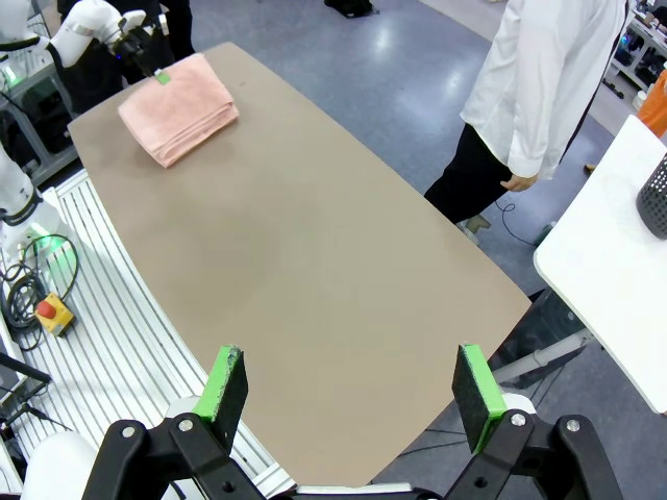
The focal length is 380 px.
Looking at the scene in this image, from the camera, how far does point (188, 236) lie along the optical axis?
741 mm

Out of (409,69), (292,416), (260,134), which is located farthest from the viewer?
(409,69)

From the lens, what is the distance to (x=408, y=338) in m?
0.685

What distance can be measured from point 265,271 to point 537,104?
27.10 inches

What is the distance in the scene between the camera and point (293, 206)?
2.615ft

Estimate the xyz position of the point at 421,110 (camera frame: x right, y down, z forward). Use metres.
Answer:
(0.558, -0.943, 2.278)

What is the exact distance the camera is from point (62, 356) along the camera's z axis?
71.6cm

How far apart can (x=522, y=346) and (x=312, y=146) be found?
3.837 ft

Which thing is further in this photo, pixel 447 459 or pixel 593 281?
pixel 447 459

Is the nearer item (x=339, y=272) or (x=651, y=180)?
(x=339, y=272)

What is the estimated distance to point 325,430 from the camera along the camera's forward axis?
59.5cm

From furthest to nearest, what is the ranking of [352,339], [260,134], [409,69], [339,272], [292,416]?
[409,69] > [260,134] > [339,272] > [352,339] > [292,416]

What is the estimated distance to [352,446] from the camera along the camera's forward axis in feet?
1.921

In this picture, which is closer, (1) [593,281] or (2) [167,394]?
(2) [167,394]

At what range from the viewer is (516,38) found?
2.268ft

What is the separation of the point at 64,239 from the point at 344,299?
30.75 inches

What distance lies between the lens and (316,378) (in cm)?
63.6

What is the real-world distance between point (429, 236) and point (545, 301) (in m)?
0.891

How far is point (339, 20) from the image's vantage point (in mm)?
2776

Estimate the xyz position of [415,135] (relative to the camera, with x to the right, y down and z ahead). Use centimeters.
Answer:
(48.1, -72.5, 215.6)

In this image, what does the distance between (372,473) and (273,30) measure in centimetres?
305.0

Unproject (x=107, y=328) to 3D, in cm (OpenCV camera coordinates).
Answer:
(-53.8, 17.1, 76.6)

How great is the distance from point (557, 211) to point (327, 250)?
1.891 m
